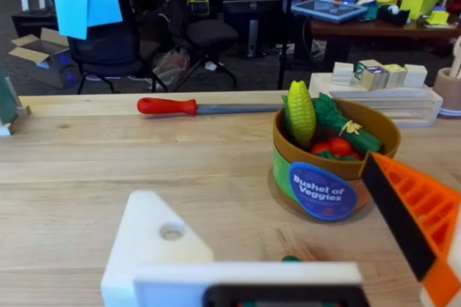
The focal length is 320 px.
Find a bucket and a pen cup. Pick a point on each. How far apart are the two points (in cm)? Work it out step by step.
Bucket: pixel (376, 124), depth ~ 39.2 cm
Pen cup: pixel (453, 88), depth ~ 53.9 cm
Difference across the image ~ 21.7 cm
Depth difference = 53.9 - 39.2 = 14.7 cm
Straight-line distance = sqrt(difference across the image**2 + depth difference**2) = sqrt(21.7**2 + 14.7**2) = 26.2 cm
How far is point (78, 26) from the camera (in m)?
1.65
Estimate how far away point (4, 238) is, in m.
0.37
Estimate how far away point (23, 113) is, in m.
0.59
